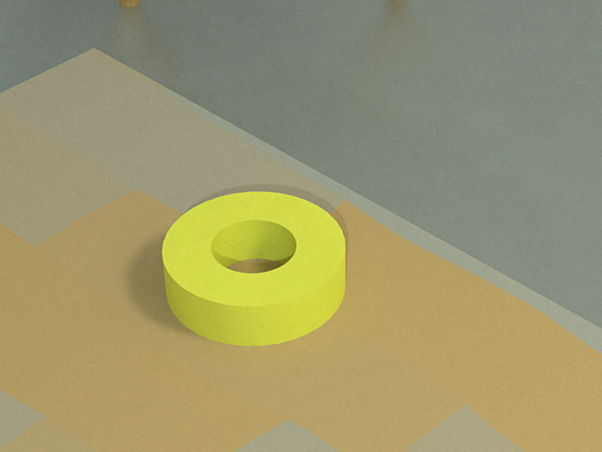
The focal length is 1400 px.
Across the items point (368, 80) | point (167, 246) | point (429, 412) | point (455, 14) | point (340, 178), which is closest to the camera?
point (429, 412)

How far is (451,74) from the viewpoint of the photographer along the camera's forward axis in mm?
1814

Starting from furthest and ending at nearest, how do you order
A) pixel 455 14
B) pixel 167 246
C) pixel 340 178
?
pixel 455 14
pixel 340 178
pixel 167 246

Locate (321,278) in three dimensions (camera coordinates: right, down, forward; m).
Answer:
(0.007, 0.019, 0.508)

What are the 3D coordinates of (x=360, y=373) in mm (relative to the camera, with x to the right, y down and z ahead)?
(21, 52, 496)

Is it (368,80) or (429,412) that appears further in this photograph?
(368,80)

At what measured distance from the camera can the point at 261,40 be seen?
189.1cm

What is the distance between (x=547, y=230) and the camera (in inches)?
61.14

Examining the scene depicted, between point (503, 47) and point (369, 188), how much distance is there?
36.5 centimetres

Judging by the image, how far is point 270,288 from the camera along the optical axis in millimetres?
504

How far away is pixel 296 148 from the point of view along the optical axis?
5.539 feet

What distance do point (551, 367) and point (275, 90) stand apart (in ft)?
4.33

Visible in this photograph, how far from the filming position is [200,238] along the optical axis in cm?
52.8

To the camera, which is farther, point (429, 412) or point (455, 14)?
point (455, 14)

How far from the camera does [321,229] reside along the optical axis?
0.53m

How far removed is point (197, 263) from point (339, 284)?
53 millimetres

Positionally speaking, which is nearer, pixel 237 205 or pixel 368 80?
pixel 237 205

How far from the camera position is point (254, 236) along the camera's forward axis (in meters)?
0.54

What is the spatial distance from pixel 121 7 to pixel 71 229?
144.8 cm

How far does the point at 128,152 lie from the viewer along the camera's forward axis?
60.7cm

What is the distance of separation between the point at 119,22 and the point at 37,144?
1351mm

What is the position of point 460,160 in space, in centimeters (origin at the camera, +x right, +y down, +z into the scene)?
(18.9, -7.8, 166.2)

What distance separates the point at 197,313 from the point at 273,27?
1.44m
